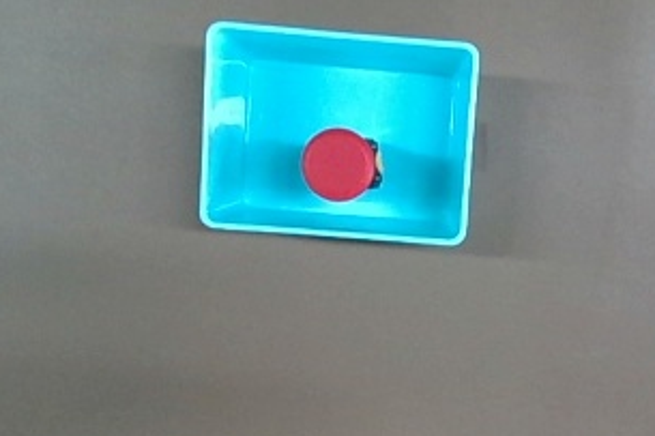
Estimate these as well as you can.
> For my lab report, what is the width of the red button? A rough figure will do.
4 cm
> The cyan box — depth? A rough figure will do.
48 cm
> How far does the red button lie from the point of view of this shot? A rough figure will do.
43 cm
